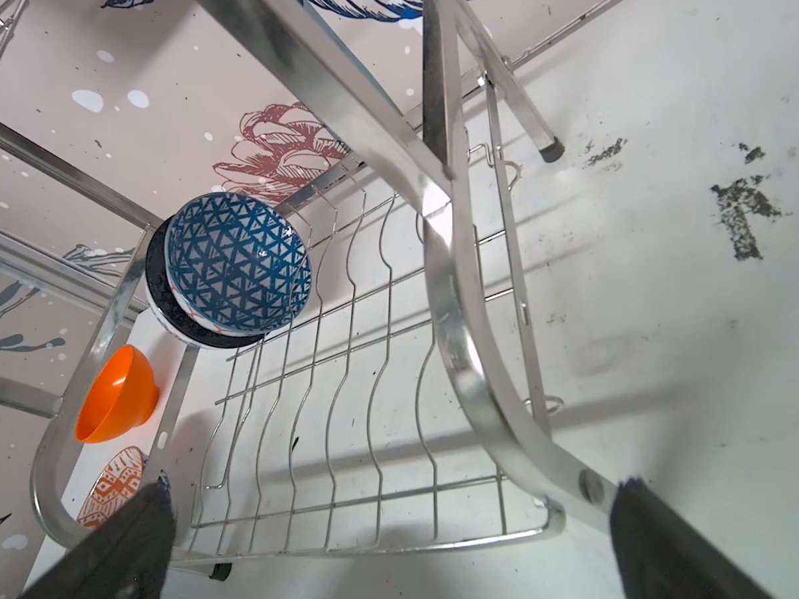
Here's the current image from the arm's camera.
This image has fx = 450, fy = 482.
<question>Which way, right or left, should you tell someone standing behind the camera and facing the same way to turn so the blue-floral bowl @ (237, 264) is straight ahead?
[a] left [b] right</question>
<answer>a</answer>
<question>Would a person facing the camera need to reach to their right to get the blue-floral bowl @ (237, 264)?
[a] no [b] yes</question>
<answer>b</answer>
